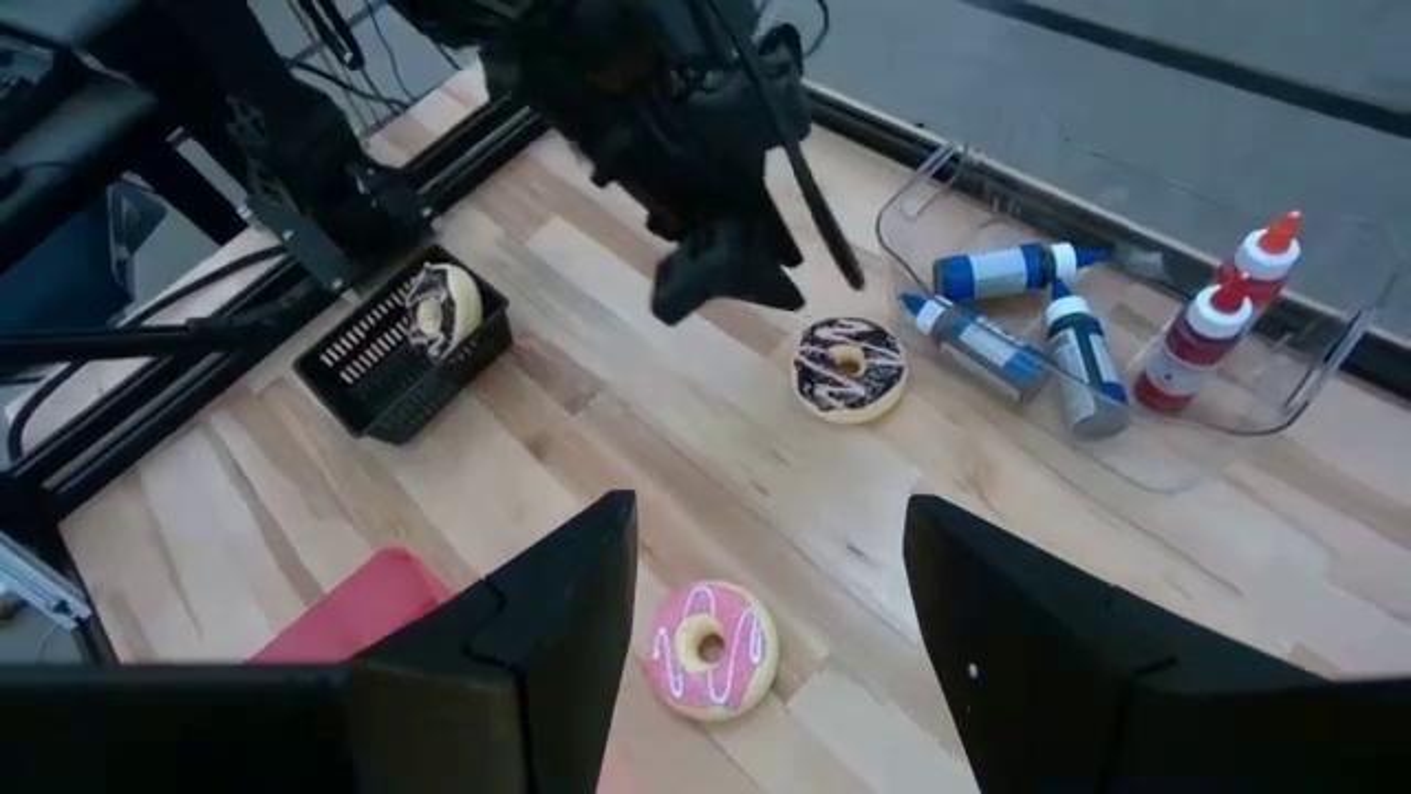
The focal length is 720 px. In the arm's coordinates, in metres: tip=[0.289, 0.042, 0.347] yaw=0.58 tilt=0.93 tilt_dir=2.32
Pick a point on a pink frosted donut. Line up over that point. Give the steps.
Pink frosted donut: pixel (711, 647)
Where the gripper would land: (860, 756)
Error right in the picture ≈ -0.084 m
Error up in the picture ≈ 0.060 m
Picture right, in the arm's axes = (cos(yaw), sin(yaw)) = (cos(0.58), sin(0.58)) = (0.836, 0.548)
Picture up, in the arm's axes = (-sin(yaw), cos(yaw)) = (-0.548, 0.836)
Move = error right × picture right + error up × picture up = -0.084 × (0.836, 0.548) + 0.060 × (-0.548, 0.836) = (-0.103, 0.004) m
Goal = tip + move = (0.289, 0.042) + (-0.103, 0.004) = (0.186, 0.046) m
Distance to move = √((-0.103)² + 0.004²) = 0.103 m
Lined up before the move (within 0.02 m)? 0.103 ≥ 0.02, so no
